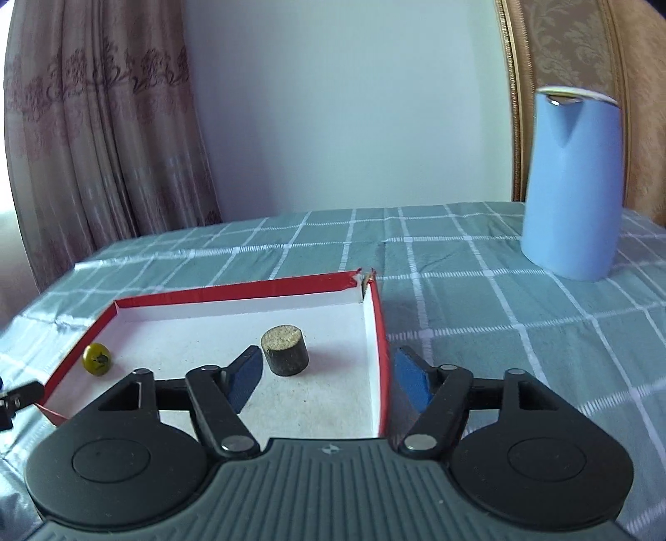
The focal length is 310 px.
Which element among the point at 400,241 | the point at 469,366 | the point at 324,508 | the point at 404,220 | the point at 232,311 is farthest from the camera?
the point at 404,220

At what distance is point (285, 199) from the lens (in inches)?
47.88

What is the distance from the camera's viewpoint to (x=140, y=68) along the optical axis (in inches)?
33.78

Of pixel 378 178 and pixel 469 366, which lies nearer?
pixel 469 366

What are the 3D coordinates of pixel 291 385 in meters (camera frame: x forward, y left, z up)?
(0.231, 0.029, -0.084)

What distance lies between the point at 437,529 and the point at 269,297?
11.57 inches

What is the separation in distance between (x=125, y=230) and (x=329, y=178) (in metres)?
0.764

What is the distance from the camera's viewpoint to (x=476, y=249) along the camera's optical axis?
385mm

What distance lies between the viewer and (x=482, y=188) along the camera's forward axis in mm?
897

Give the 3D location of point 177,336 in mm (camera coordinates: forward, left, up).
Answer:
(301, 161, -63)

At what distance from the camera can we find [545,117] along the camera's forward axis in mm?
264

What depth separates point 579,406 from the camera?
6.16 inches

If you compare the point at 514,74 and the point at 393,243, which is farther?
the point at 514,74

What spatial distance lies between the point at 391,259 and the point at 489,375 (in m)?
0.214

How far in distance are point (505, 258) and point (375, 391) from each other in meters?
0.272

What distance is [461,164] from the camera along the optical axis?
891 millimetres

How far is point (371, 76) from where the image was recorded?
0.859m

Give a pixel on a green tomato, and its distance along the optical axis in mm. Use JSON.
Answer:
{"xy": [97, 358], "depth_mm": 245}

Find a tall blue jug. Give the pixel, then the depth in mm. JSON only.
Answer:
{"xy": [572, 182], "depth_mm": 261}
